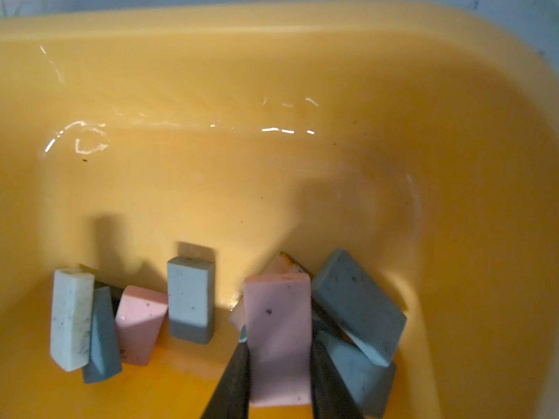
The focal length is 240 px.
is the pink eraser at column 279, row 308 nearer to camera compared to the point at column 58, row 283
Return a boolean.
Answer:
True
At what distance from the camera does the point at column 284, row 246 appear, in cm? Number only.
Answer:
12.8
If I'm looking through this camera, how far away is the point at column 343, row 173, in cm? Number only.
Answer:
11.7
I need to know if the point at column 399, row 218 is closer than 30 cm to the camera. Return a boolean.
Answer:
True
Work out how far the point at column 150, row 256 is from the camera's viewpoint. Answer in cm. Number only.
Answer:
14.4
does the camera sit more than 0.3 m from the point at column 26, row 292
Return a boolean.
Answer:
False
